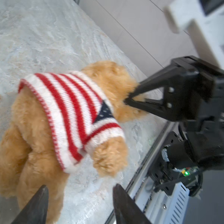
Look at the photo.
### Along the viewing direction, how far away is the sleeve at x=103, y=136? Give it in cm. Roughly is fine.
14 centimeters.

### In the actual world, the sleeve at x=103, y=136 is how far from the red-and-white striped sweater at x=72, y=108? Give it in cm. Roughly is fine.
4 centimeters.

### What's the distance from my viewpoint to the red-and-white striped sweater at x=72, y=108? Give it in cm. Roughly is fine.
12 centimeters.

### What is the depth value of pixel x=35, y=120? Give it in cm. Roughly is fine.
11 centimeters.

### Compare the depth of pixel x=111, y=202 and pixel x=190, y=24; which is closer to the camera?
Pixel x=190, y=24.

